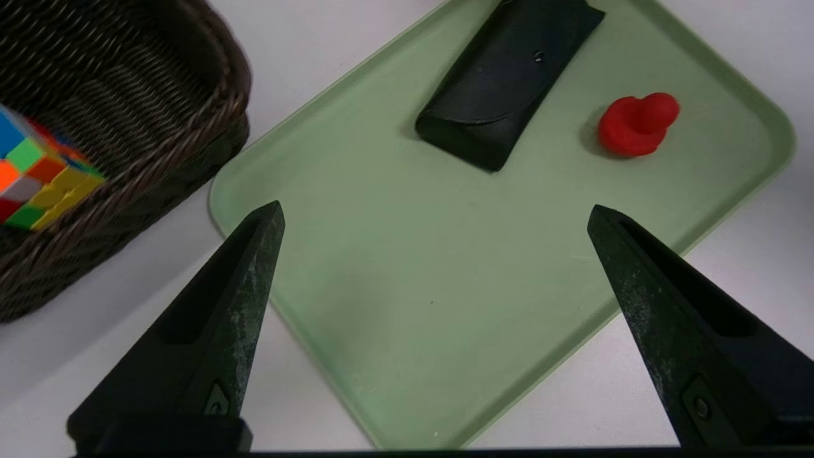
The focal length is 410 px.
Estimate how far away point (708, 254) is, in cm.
29.6
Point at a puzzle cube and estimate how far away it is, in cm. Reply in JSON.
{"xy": [49, 177], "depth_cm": 27.4}
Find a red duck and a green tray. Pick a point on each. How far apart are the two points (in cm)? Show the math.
Red duck: at (637, 119), depth ≈ 28.9 cm
Green tray: at (442, 290), depth ≈ 30.0 cm
Offset in the image plane ≈ 18.4 cm
Depth offset = 30.0 - 28.9 = 1.1 cm
Distance = √(offset in the image plane² + depth offset²) = √(18.4² + 1.1²) = 18.4 cm
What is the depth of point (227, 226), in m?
0.319
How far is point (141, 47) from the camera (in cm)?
34.7
